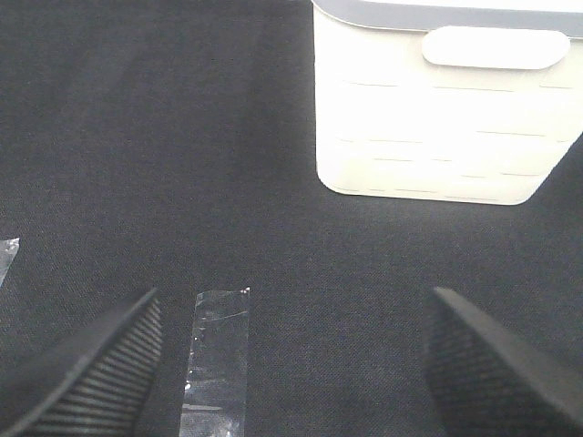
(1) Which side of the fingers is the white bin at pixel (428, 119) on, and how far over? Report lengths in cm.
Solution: That's 10.8 centimeters right.
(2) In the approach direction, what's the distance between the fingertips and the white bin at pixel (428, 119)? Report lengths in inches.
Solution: Estimated 9.4 inches.
